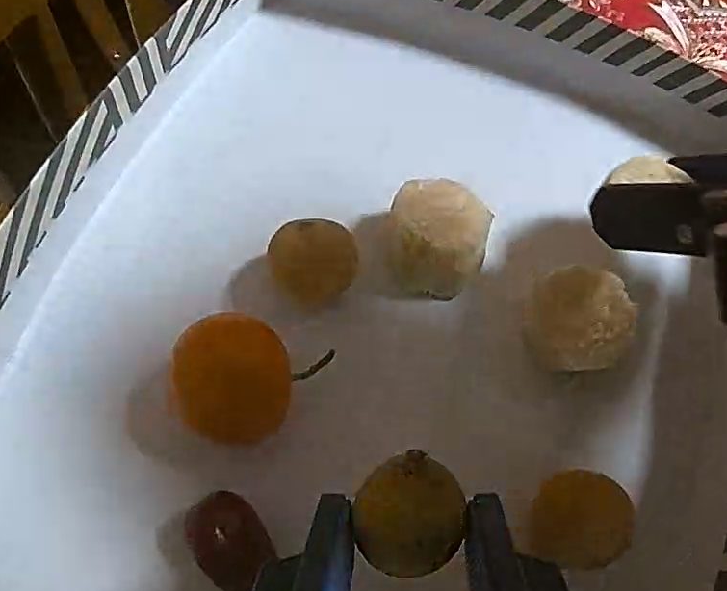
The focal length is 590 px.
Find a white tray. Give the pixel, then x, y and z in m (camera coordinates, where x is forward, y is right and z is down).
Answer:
(97, 135), at (0.173, -0.086, -0.053)

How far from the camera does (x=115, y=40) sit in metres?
0.557

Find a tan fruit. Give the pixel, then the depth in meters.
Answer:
[311,260], 0.163 meters

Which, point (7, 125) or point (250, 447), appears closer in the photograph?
point (250, 447)

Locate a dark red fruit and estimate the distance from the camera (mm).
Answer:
(222,541), 132 mm

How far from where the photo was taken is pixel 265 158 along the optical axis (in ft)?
0.664

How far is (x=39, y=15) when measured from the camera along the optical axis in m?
0.535

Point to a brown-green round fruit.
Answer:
(410, 520)

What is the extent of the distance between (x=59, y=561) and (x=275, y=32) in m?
0.213

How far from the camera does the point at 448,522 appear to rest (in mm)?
105

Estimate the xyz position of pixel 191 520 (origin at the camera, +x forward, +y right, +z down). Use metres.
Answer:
(0.135, -0.044, 0.055)

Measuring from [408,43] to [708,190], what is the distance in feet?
0.489

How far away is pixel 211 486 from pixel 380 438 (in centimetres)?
4.9

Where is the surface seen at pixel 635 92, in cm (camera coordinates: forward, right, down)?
(21.1, 10.7, -8.4)

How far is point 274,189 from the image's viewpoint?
7.75 inches

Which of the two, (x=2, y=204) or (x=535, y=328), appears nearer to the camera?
(x=535, y=328)

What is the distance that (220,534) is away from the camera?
132 mm

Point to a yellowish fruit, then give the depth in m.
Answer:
(581, 517), 0.133 m

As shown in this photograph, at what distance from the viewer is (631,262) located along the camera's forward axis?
0.191 m

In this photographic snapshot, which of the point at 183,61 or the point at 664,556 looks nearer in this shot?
the point at 664,556

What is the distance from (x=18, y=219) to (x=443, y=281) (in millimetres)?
128

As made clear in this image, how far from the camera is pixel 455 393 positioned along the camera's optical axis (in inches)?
6.61
